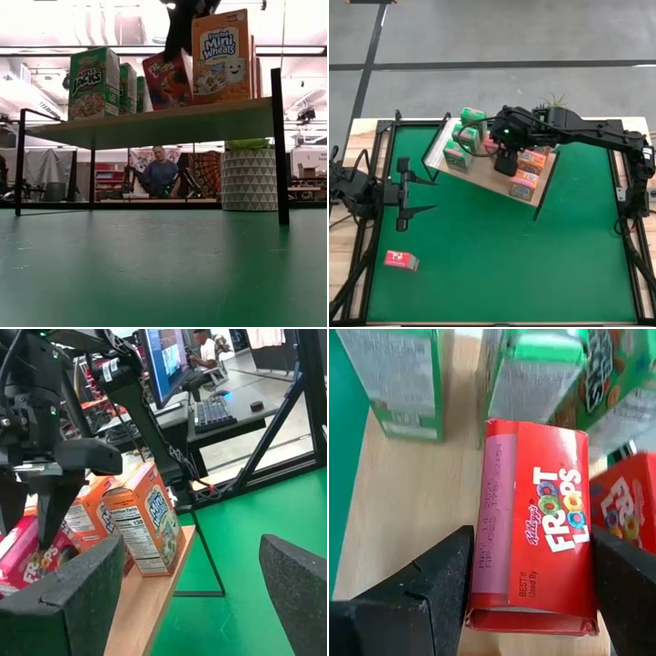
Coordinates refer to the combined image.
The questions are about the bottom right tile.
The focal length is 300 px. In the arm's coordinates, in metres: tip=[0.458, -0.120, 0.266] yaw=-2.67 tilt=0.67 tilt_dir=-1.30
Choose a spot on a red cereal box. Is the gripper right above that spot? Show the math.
Red cereal box: pixel (534, 525)
Spot straight below the gripper: (535, 540)
Error right in the picture ~ -0.005 m
Error up in the picture ~ 0.001 m
Picture right, in the arm's axes = (cos(yaw), sin(yaw)) = (cos(-2.67), sin(-2.67)) = (-0.891, -0.454)
Picture up, in the arm's axes = (-sin(yaw), cos(yaw)) = (0.454, -0.891)
Move = error right * picture right + error up * picture up = -0.005 * (-0.891, -0.454) + 0.001 * (0.454, -0.891) = (0.005, 0.001) m
New position = tip + move = (0.458, -0.120) + (0.005, 0.001) = (0.463, -0.119) m
Length of the move = sqrt(0.005**2 + 0.001**2) = 0.005 m
Lined up (within 0.02 m)? 0.005 < 0.02, so yes
